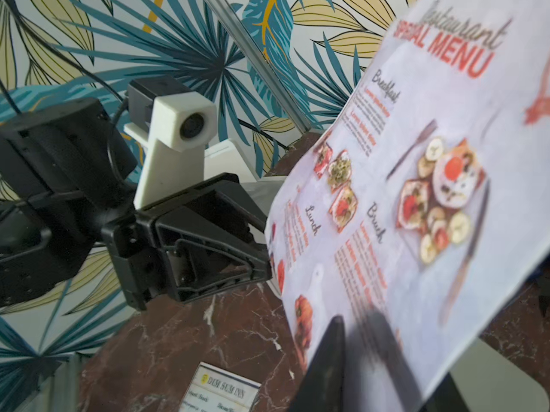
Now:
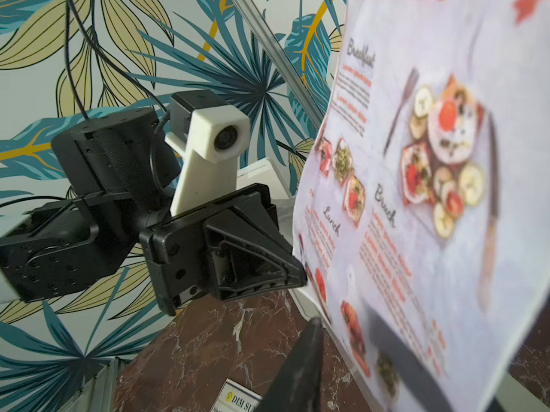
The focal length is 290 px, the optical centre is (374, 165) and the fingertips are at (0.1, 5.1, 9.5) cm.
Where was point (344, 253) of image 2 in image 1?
[317, 252]
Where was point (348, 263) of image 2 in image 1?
[318, 262]
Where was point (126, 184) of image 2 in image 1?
[76, 183]
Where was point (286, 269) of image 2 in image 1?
[251, 263]
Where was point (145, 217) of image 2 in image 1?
[103, 214]
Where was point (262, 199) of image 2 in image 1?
[232, 188]
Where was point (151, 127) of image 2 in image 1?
[98, 119]
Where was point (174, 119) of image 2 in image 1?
[133, 108]
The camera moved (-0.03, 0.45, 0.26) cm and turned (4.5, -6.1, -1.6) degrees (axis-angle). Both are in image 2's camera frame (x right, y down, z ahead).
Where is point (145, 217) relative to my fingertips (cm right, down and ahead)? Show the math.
In image 1: (103, 214)
Lens distortion: small
Corrected for the turn = (103, 214) rotated by (-4.5, 6.1, 1.6) degrees = (151, 226)
Disparity in y = 226 − 217 = 9 px, too small to triangulate
Depth by eye ≈ 25.2 cm
Right of the camera ≈ -19.9 cm
Down from the camera ≈ 4.2 cm
From the fingertips = (right, down, depth) − fingertips = (-19.9, 4.2, 25.2) − (0.1, 5.1, 9.5) = (-20.0, -0.9, 15.7) cm
Between the fingers? no
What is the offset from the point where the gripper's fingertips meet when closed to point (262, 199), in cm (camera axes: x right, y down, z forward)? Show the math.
In image 1: (232, 188)
Lens distortion: small
Corrected for the turn = (232, 188) rotated by (-4.5, 6.1, 1.6) degrees = (267, 206)
Disparity in y = 206 − 199 = 7 px, too small to triangulate
Depth by eye ≈ 26.2 cm
Right of the camera ≈ -10.1 cm
Down from the camera ≈ 2.9 cm
From the fingertips = (right, down, depth) − fingertips = (-10.1, 2.9, 26.2) − (0.1, 5.1, 9.5) = (-10.2, -2.2, 16.7) cm
Between the fingers? no
